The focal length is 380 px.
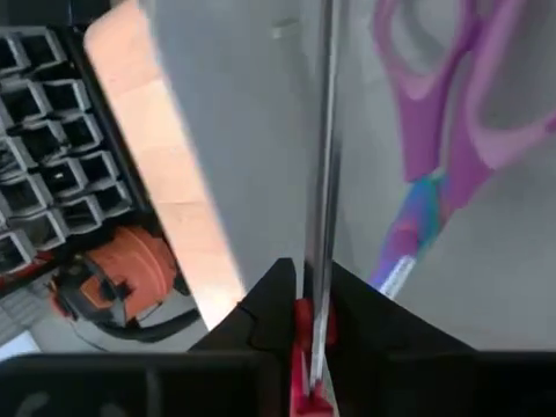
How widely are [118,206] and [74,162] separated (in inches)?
10.97

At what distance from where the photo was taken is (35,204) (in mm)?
1515

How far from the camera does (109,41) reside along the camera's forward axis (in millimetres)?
257

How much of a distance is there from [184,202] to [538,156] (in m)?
0.22

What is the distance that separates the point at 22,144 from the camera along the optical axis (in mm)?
1474

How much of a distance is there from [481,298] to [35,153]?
5.815ft

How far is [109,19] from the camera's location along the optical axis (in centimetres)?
24.8

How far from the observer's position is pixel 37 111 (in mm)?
1535

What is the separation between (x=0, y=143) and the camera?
1.42 metres

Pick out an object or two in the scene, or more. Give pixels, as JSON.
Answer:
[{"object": "thin blade", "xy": [323, 174]}]

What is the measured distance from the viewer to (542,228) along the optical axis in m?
0.15

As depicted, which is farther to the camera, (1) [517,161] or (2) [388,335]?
(1) [517,161]

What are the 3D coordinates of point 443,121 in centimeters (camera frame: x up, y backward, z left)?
(3.7, -15.8, -6.9)

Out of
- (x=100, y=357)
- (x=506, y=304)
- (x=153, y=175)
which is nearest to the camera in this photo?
(x=100, y=357)

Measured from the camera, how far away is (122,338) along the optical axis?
2.01 metres

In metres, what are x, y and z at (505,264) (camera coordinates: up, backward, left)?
(-0.025, -0.167, -0.101)

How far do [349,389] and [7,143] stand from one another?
174.6cm

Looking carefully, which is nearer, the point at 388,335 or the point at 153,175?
the point at 388,335
